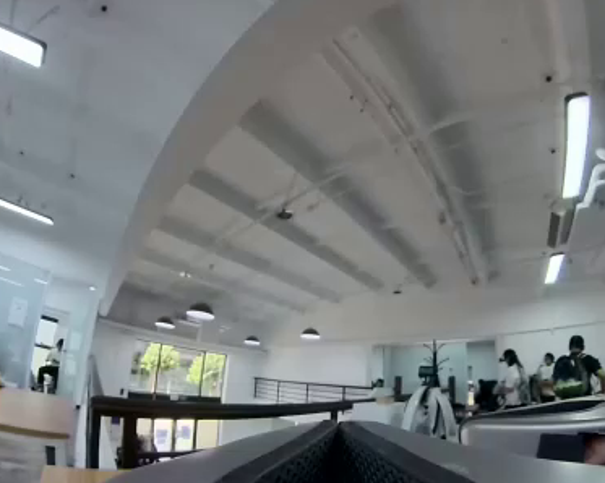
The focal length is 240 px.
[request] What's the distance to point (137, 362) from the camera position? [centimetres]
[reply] 550.2 centimetres
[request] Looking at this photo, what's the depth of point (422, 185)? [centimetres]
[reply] 301.5 centimetres
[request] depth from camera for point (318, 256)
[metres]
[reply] 4.879 metres
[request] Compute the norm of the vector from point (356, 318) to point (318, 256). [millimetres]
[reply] 2393 millimetres
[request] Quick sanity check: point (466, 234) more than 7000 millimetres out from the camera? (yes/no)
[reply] no
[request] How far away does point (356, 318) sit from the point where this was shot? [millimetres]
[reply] 6136 millimetres
